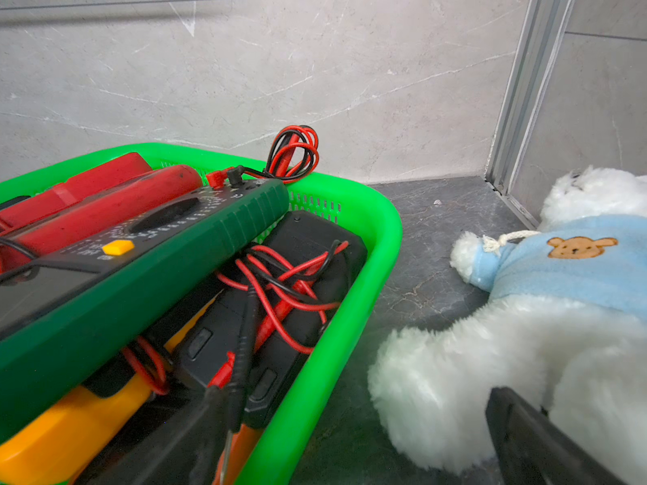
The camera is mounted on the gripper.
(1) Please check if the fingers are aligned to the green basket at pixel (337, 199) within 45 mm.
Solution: Yes.
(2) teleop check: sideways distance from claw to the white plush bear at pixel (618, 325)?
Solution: Right 139 mm.
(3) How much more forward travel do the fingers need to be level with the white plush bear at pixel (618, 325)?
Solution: 53 mm.
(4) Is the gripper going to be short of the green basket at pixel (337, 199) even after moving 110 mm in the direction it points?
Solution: Yes.
